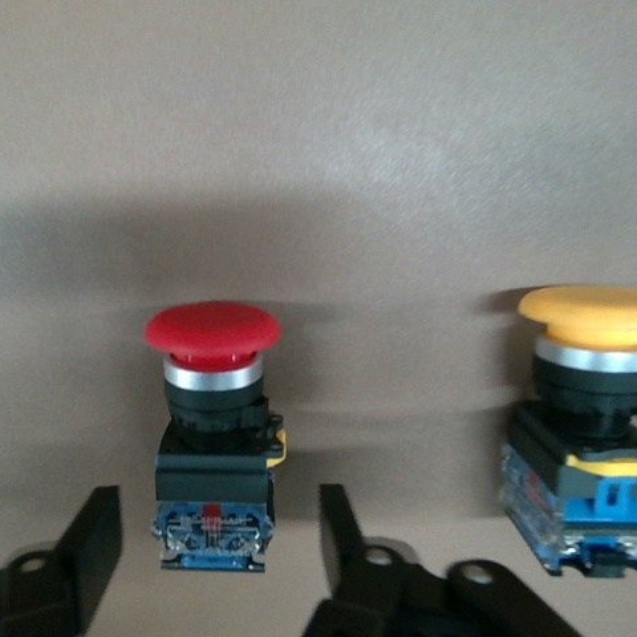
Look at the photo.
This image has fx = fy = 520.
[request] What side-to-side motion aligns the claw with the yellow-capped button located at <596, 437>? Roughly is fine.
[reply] right by 4 inches
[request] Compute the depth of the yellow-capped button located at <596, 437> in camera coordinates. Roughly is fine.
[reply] approximately 5 inches
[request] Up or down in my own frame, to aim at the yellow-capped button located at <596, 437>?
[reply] up
